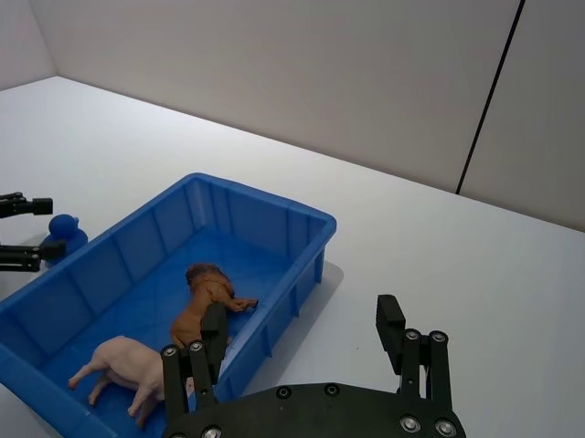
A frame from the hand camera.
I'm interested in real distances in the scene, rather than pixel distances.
spatial distance pixel (344,172) to pixel (454,287)	23 cm
depth at pixel (344,172)	53 cm
estimated 3D distance, pixel (547,142) to pixel (277,102)	38 cm
pixel (421,273) distance from viewpoint	38 cm
depth of pixel (304,327)	33 cm
pixel (547,142) observed depth	41 cm
depth at pixel (196,265)	35 cm
pixel (421,273) / pixel (304,327) distance	14 cm
